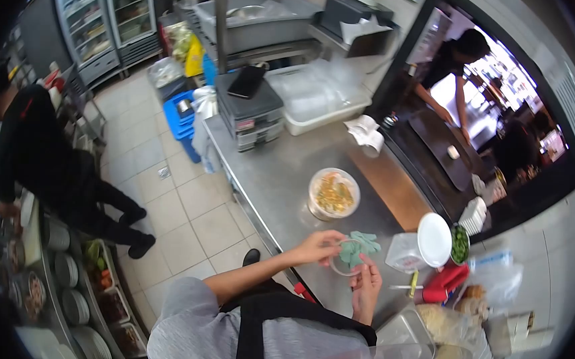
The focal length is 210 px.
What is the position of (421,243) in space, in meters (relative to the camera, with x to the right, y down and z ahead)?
(0.354, 0.171, 0.442)

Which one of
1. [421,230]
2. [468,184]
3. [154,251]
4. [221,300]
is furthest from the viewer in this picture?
[154,251]

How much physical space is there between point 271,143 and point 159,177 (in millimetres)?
1215

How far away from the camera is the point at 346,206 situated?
554mm

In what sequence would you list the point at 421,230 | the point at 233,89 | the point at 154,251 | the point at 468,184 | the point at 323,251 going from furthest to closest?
the point at 154,251, the point at 468,184, the point at 233,89, the point at 421,230, the point at 323,251

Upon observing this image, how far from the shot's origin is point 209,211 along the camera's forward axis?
1.398 m

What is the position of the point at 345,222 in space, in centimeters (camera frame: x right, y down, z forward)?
(18.8, 13.9, 64.1)

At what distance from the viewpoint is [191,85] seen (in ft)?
5.088

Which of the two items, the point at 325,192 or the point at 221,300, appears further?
the point at 325,192

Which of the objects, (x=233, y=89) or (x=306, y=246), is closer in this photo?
(x=306, y=246)

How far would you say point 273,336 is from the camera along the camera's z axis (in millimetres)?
176

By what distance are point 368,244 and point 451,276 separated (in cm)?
39.0

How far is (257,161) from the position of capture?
27.18 inches

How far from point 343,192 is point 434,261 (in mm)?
334

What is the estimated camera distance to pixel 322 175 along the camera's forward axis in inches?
23.12

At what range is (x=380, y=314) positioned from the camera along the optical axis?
0.492 meters

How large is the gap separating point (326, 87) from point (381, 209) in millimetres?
478

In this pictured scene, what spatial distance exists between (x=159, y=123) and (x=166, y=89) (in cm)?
50.3

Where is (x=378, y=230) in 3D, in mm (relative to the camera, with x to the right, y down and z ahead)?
(305, 173, 628)

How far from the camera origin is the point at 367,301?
1.149 ft

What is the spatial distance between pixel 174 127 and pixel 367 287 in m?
1.310

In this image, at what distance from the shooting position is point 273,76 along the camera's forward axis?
0.690 metres

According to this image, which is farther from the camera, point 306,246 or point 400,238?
point 400,238
